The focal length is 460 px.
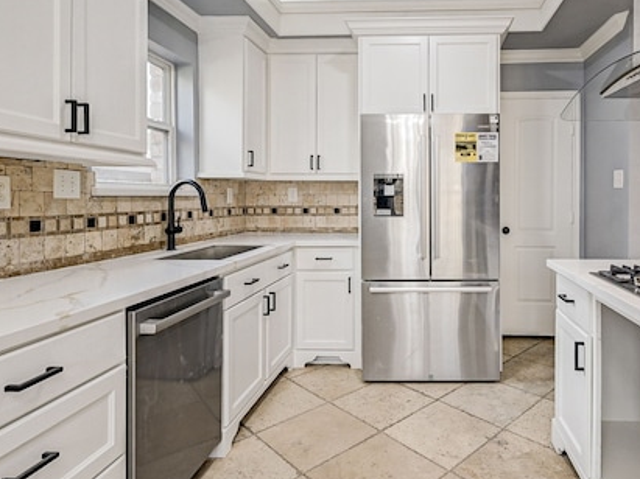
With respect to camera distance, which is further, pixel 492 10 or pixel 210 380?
pixel 492 10

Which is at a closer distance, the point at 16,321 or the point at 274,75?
the point at 16,321

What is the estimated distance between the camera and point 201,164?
10.6ft

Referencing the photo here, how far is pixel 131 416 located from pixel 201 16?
2.62 m

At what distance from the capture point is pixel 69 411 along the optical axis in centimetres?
128

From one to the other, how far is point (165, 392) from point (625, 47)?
11.1 ft

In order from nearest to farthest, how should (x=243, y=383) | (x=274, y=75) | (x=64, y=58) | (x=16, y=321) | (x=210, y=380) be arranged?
(x=16, y=321)
(x=64, y=58)
(x=210, y=380)
(x=243, y=383)
(x=274, y=75)

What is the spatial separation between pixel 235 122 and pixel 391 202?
1.21 meters

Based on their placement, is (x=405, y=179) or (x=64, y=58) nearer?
(x=64, y=58)

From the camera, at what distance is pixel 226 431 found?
7.33ft

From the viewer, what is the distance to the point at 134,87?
1.96 meters

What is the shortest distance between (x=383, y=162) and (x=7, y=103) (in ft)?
6.74

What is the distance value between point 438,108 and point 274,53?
1.42 meters

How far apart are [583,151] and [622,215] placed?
83 centimetres

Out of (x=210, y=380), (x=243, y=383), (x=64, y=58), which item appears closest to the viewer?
(x=64, y=58)

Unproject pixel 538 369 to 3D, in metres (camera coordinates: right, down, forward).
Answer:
(1.57, 0.93, 3.16)

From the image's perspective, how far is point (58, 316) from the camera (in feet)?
4.06

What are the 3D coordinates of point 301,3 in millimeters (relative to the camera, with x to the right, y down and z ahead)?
(-123, -1717, 3299)

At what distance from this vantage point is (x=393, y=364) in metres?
3.05

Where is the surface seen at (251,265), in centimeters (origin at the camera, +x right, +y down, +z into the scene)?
(-35, 13, 250)

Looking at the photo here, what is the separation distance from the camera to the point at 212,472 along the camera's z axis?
6.94ft

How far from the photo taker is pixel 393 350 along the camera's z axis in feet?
9.98

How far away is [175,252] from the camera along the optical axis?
2612 millimetres
